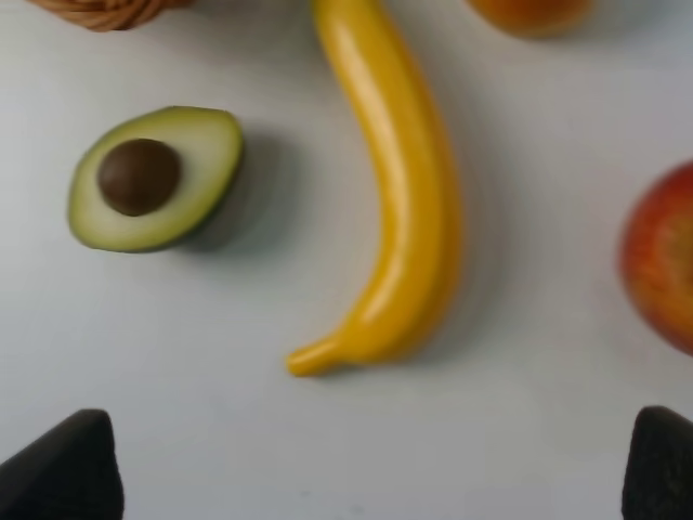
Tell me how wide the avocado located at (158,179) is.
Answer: 7.7 centimeters
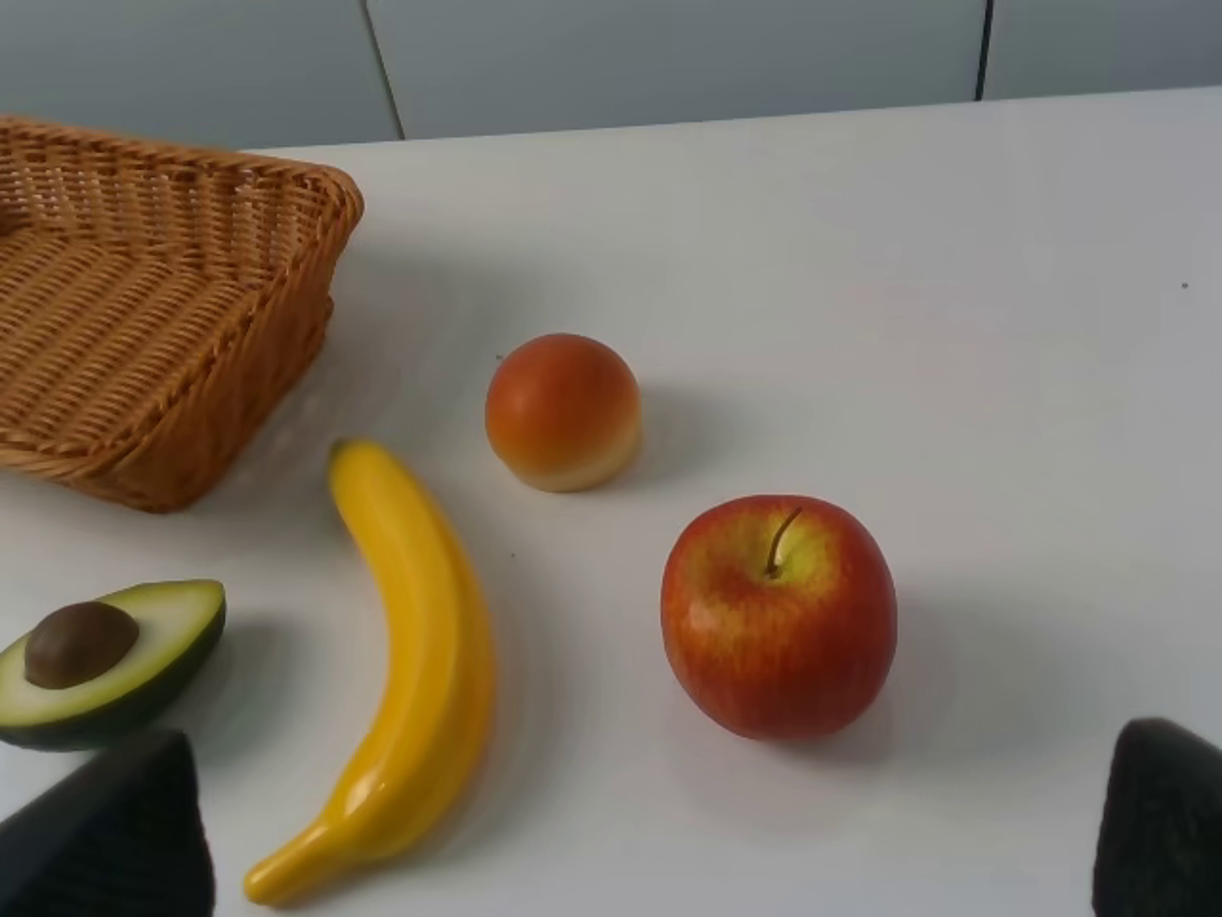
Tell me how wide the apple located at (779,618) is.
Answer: 7.4 centimeters
